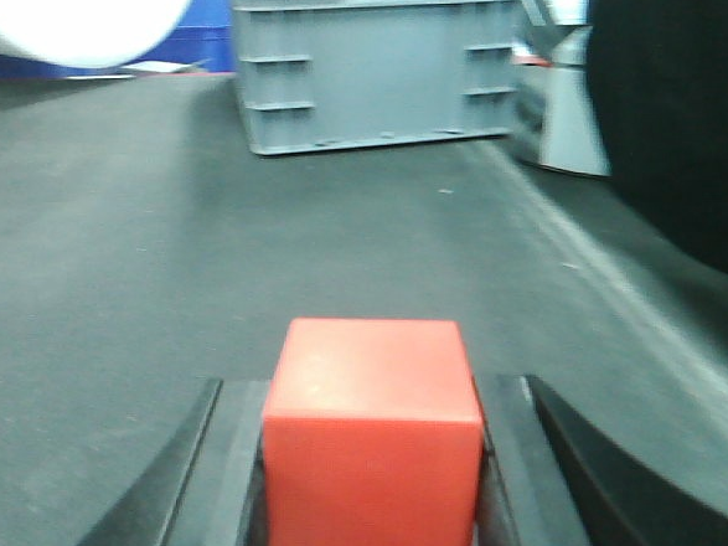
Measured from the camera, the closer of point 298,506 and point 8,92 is point 298,506.
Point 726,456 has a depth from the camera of 386 millimetres.
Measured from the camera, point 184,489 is 83 millimetres away.
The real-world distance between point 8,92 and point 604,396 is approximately 1262 millimetres.
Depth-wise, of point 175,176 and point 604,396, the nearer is point 604,396.
